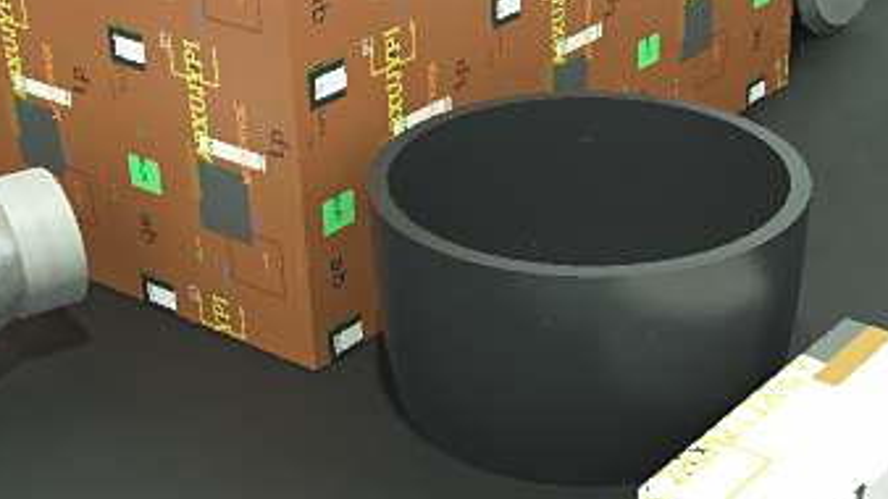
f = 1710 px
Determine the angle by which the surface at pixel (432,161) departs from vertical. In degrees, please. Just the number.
1
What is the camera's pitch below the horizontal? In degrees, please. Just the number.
27
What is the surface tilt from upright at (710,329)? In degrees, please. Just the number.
2
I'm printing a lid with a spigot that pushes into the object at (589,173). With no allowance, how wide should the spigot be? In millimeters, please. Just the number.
81
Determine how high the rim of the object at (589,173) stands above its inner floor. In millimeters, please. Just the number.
45
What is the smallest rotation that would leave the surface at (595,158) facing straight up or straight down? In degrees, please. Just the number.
88
